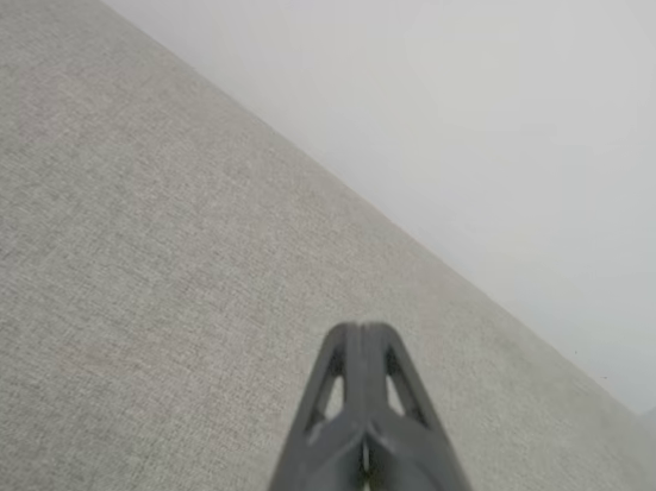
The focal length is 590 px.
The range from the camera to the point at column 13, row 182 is 257 millimetres.
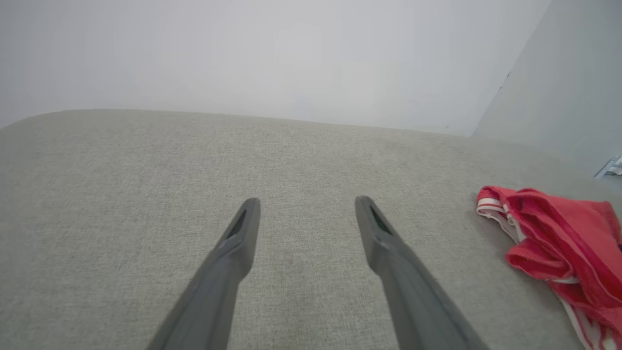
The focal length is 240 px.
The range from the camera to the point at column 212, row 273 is 70 millimetres.
